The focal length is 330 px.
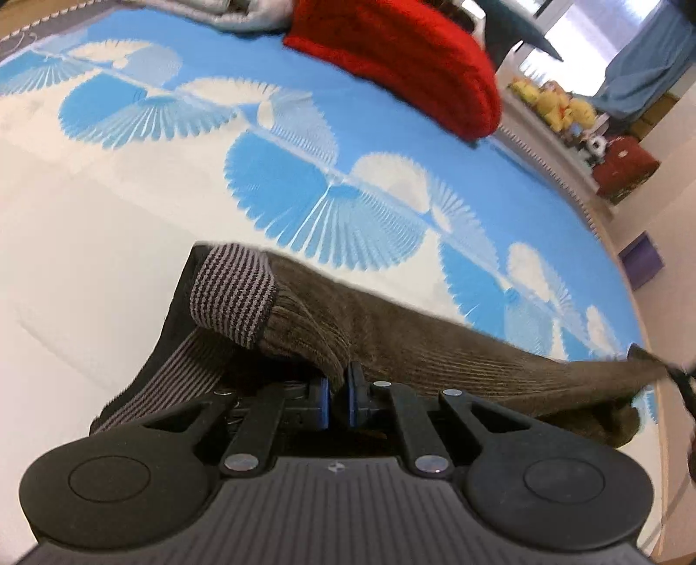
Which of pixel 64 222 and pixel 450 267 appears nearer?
pixel 64 222

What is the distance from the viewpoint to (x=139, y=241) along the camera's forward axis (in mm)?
208

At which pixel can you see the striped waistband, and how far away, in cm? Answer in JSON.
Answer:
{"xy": [230, 296], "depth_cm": 11.0}

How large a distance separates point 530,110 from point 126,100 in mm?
1388

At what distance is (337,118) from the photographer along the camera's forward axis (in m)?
0.433

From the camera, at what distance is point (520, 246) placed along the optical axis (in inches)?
20.68

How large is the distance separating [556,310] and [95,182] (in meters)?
0.667

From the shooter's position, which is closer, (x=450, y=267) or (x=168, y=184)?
(x=168, y=184)

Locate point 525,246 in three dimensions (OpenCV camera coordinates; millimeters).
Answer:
(353, -83, 542)

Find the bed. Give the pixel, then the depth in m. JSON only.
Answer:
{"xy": [130, 208], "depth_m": 0.215}

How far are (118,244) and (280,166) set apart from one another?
0.610ft

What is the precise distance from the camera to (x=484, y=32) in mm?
638

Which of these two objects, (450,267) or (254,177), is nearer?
(254,177)

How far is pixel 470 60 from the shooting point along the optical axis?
0.549m

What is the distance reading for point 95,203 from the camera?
20.0cm

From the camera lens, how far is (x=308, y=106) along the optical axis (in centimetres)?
41.5

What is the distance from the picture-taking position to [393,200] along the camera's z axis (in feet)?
1.275

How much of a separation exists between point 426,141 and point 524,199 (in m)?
0.320

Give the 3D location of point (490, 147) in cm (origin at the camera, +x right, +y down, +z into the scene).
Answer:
(41.7, -39.5, 76.7)
